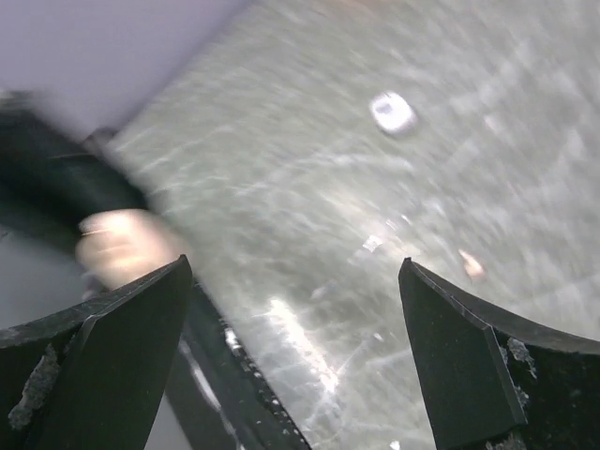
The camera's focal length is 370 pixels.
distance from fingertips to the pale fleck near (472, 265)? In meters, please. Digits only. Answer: 0.308
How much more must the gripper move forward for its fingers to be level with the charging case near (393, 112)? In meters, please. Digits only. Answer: 0.350
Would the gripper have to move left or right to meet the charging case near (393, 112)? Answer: right
